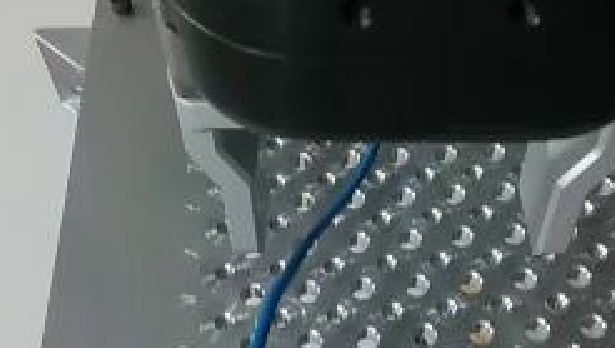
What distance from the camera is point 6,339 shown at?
0.28 metres

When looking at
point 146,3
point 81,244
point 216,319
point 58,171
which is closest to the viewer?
point 216,319

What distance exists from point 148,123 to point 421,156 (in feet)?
0.38

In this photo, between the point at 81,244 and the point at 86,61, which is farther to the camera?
the point at 86,61

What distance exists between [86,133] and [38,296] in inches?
2.77

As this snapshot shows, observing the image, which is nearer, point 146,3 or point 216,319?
point 216,319

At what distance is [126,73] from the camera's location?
340 mm

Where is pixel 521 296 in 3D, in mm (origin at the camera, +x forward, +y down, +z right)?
(270, 44, 77)

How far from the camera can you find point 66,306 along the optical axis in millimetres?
273

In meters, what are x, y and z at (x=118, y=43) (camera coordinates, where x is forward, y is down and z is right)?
(0.351, -0.059, -0.085)

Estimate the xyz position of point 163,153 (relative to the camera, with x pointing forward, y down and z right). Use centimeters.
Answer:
(31.3, -0.8, -5.9)

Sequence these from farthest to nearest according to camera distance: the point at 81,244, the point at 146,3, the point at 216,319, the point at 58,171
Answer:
the point at 146,3
the point at 58,171
the point at 81,244
the point at 216,319

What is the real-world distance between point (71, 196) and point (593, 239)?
7.95 inches

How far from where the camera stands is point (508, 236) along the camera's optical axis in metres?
0.29

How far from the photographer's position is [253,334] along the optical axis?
0.26 metres

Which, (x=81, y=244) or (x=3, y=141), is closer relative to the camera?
(x=81, y=244)

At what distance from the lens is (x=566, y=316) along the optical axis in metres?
0.27

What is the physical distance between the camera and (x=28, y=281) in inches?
11.50

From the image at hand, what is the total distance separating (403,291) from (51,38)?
216 mm

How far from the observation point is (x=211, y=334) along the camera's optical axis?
26.5 centimetres

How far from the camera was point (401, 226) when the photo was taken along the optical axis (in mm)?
289

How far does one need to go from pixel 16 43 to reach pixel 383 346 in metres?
0.24

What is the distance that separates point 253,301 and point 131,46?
0.465ft
